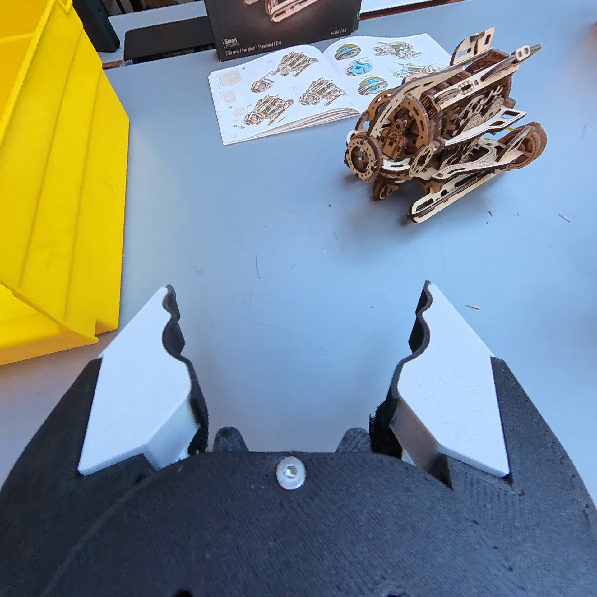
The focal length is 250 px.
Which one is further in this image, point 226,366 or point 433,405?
point 226,366

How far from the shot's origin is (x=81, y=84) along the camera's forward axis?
203 millimetres

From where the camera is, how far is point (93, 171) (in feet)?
0.635

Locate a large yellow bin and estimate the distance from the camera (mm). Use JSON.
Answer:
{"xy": [48, 177], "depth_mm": 145}

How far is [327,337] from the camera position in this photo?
17.7 cm

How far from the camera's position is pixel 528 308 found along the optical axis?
0.584 feet

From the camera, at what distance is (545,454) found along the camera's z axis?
0.056m

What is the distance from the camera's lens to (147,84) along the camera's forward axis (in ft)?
1.067

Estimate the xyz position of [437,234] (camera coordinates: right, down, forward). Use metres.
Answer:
(0.116, -0.053, 0.208)

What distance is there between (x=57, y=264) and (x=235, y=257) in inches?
4.25

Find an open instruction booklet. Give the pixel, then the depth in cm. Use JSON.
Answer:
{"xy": [290, 94], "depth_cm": 28.5}

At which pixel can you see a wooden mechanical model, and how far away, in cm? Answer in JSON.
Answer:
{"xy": [449, 129], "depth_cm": 17.5}

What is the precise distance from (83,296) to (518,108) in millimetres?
436

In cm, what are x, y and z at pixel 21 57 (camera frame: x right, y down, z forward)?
(-26.0, -22.7, 23.5)

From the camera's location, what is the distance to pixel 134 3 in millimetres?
1300

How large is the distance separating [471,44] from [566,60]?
0.264m

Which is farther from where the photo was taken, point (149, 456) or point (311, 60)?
point (311, 60)

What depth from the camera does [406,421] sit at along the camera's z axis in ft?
0.215

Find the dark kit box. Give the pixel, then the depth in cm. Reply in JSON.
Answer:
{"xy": [284, 25], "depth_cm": 32.6}

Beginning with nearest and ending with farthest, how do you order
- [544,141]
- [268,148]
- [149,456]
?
[149,456]
[544,141]
[268,148]

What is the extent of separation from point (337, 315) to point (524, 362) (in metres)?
0.124
